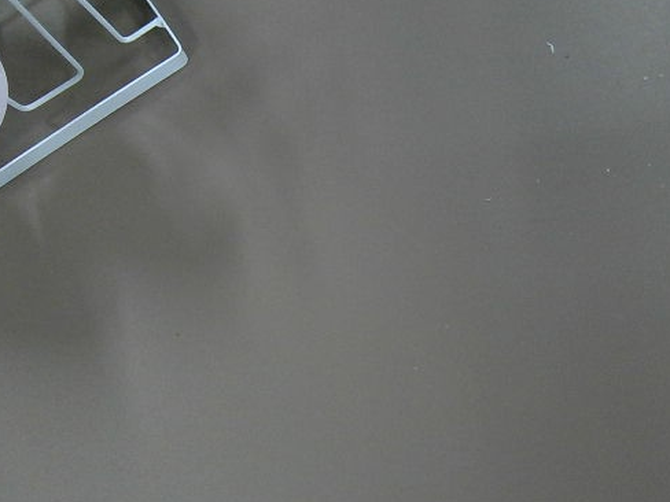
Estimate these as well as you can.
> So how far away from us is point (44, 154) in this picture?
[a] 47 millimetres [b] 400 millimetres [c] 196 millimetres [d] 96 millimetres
b
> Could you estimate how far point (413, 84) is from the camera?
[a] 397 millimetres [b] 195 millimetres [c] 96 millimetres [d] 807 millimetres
a
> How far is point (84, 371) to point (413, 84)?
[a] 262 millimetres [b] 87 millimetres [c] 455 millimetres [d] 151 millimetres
a
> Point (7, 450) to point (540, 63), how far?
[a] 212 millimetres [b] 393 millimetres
b
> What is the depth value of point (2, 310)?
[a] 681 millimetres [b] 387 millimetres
b
